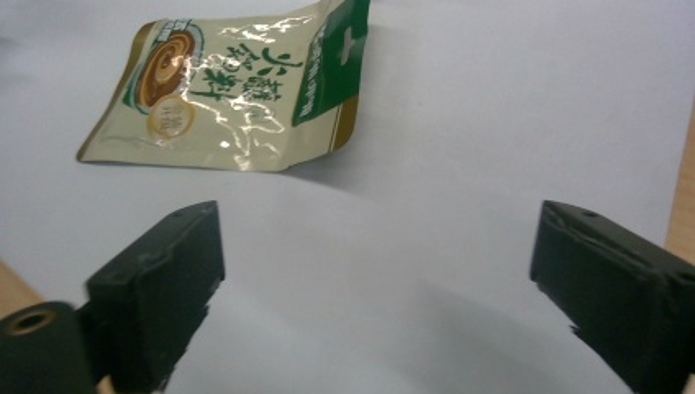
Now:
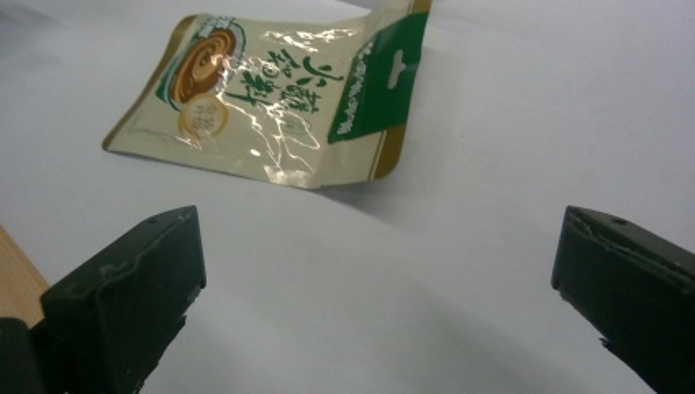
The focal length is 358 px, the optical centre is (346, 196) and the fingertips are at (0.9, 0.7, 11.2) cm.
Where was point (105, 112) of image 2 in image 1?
[76, 125]
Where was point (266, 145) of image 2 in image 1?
[233, 136]
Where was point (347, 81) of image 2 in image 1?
[306, 66]
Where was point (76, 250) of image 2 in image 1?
[61, 260]
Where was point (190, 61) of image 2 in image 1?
[152, 66]
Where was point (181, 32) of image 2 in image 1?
[141, 39]
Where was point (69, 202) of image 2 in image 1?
[50, 216]
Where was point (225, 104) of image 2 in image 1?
[190, 102]
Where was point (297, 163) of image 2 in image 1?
[264, 149]
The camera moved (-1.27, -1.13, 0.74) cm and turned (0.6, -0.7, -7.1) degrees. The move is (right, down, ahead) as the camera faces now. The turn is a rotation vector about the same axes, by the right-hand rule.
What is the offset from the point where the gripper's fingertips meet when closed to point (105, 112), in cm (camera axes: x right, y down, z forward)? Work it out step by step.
Match in image 1: (76, 125)
Lens distortion: small
With the camera's turn undone = (76, 125) rotated by (-0.6, 0.7, 7.1) degrees = (94, 97)
Disparity in y = 97 - 112 = -15 px
Pixels from centre = 97 - 196 = -99 px
Depth = (focal length · move down - pixels from centre · move ahead) / disparity = (358 · (-1.13) - (-99) · 0.74) / (-15) = (-404.54 - (-73.26)) / (-15) = -331.28 / (-15) = 22.1 cm
Right of the camera ≈ -15.1 cm
Down from the camera ≈ -5.2 cm
Offset = (right, down, depth) - fingertips = (-15.1, -5.2, 22.1) - (0.9, 0.7, 11.2) = (-16.0, -5.9, 10.9) cm
Between the fingers? no
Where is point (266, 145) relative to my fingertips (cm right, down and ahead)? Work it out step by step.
Match in image 1: (233, 136)
Lens distortion: small
With the camera's turn undone = (233, 136) rotated by (-0.6, 0.7, 7.1) degrees = (246, 127)
Disparity in x = 246 - 266 = -20 px
Pixels from centre = 246 - 346 = -100 px
Depth = (focal length · move right - pixels from centre · move ahead) / disparity = (358 · (-1.27) - (-100) · 0.74) / (-20) = (-454.66 - (-74)) / (-20) = -380.66 / (-20) = 19.0 cm
Right of the camera = (x - centre x) · depth / focal length = (266 - 346) · 19.0 / 358 = -4.2 cm
Down from the camera = (y - centre y) · depth / focal length = (145 - 196) · 19.0 / 358 = -2.7 cm
Offset = (right, down, depth) - fingertips = (-4.2, -2.7, 19.0) - (0.9, 0.7, 11.2) = (-5.1, -3.4, 7.8) cm
Between the fingers? no
